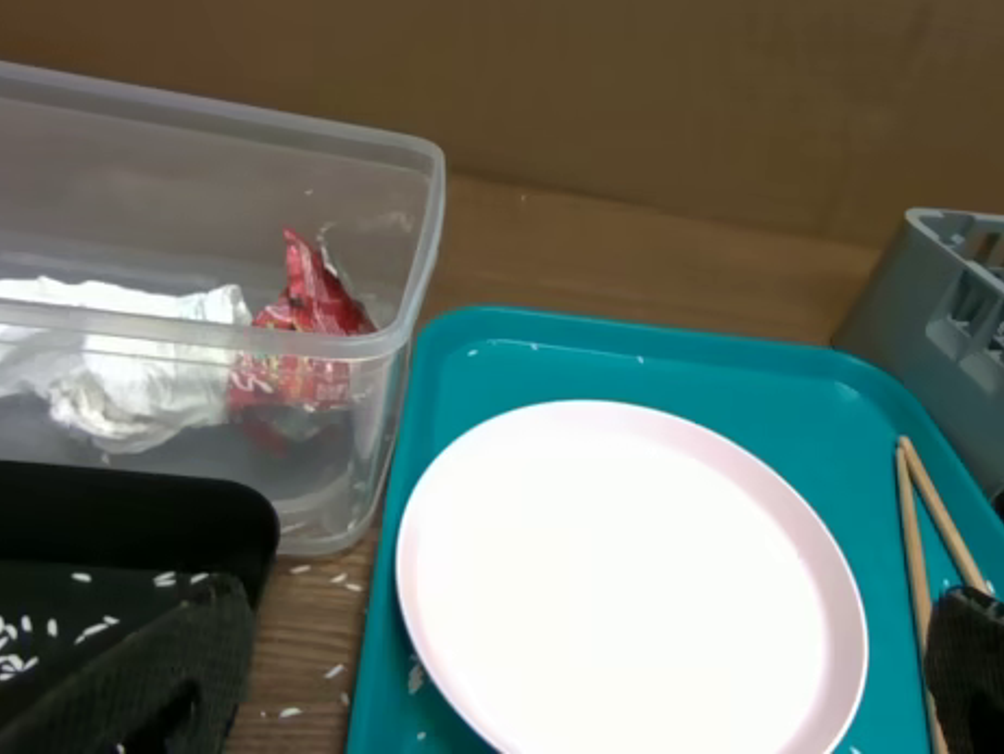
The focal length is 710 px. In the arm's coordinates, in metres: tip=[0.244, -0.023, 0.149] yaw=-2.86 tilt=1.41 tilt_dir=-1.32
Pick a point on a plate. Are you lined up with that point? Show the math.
Plate: pixel (622, 570)
Where the gripper would land, going straight down: below the picture
Offset right in the picture ≈ 0.049 m
Offset up in the picture ≈ 0.132 m
Picture right, in the arm's axes = (cos(yaw), sin(yaw)) = (cos(-2.86), sin(-2.86)) = (-0.961, -0.278)
Picture up, in the arm's axes = (-sin(yaw), cos(yaw)) = (0.278, -0.961)
Move = offset right × picture right + offset up × picture up = 0.049 × (-0.961, -0.278) + 0.132 × (0.278, -0.961) = (-0.010, -0.140) m
Goal = tip + move = (0.244, -0.023) + (-0.010, -0.140) = (0.234, -0.163) m
Distance to move = √((-0.010)² + (-0.140)²) = 0.140 m
Lined up (within 0.02 m)? 0.140 ≥ 0.02, so no
